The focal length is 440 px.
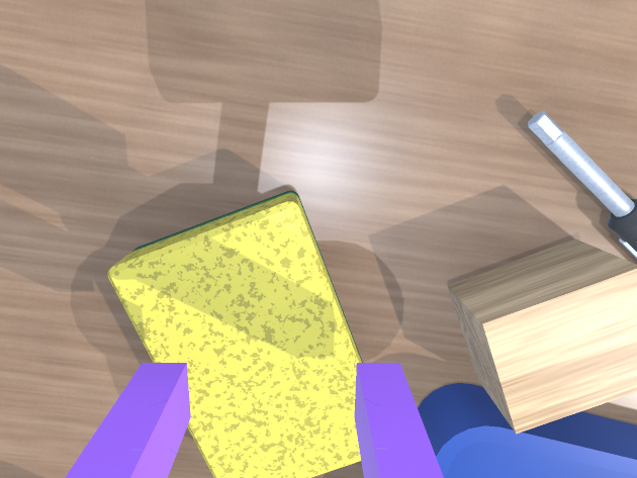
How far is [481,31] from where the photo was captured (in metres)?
0.156

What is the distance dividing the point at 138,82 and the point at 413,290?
0.425 feet

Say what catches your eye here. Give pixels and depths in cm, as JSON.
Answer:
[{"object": "block", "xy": [554, 331], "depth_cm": 14.7}, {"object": "screwdriver", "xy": [597, 181], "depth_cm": 15.9}, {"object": "sponge", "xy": [251, 340], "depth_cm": 15.3}]

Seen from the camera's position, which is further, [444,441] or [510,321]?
[444,441]

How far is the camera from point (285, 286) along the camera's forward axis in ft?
0.488

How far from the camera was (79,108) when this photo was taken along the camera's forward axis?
156mm

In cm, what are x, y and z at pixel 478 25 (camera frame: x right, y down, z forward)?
(5.6, -7.5, 15.5)

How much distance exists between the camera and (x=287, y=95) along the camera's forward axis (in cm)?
15.8

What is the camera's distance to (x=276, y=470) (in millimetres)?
168

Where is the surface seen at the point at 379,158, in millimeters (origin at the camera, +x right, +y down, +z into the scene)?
(23, -30, 165)

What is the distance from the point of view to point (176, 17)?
0.150 m

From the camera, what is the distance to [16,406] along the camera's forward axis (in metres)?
0.185

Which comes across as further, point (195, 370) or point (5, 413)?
point (5, 413)

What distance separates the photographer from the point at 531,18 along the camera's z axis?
0.155m

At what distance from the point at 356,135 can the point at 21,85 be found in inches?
4.67

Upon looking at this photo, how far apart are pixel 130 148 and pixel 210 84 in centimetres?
3.7

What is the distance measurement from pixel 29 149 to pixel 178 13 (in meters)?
0.072
